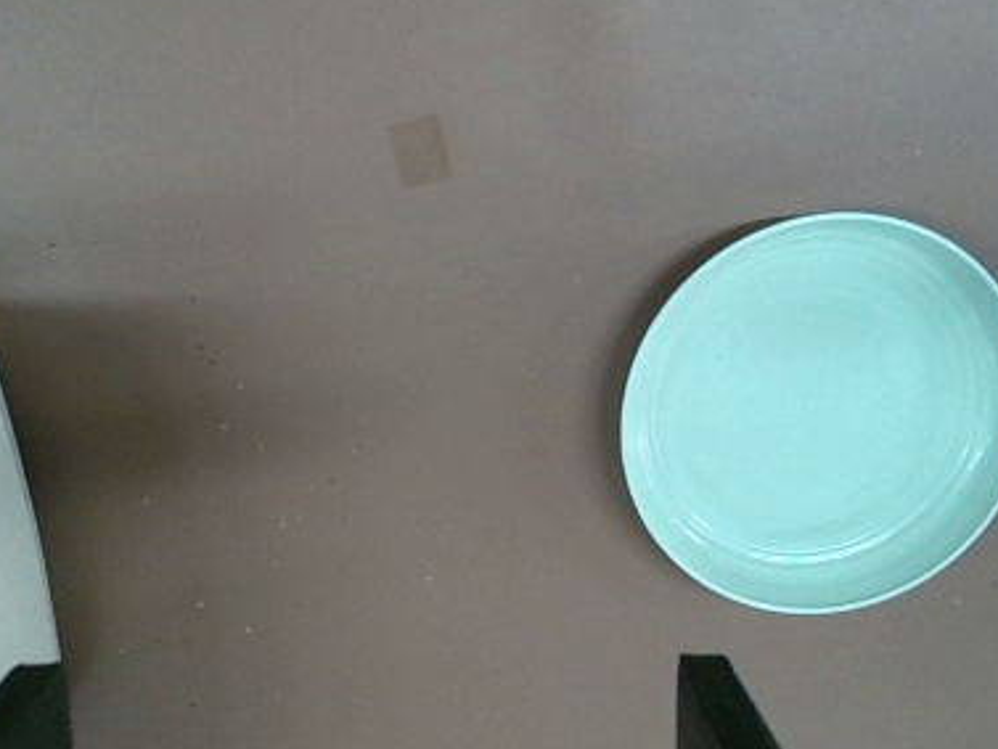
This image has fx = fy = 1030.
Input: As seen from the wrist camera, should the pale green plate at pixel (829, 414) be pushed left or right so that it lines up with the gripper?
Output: Left.
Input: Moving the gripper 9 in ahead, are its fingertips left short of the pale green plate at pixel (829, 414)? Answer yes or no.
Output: Yes.
